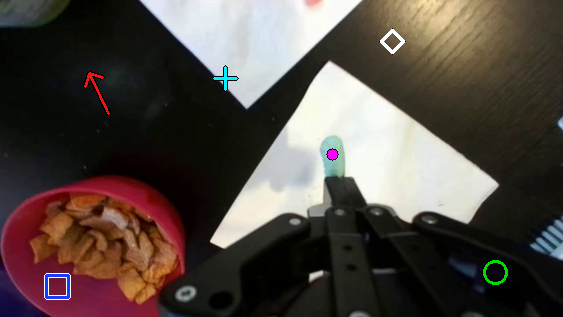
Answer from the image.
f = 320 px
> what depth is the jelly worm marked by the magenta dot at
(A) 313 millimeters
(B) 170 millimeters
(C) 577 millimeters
(B)
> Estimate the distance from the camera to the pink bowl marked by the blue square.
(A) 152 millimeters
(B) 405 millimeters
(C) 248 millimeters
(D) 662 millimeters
(C)
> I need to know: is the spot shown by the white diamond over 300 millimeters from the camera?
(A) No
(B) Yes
(A)
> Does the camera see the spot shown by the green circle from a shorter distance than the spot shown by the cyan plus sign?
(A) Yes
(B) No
(A)
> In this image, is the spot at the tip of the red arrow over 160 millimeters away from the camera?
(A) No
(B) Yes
(B)
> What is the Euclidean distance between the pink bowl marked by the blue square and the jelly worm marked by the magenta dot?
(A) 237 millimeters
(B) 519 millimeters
(A)
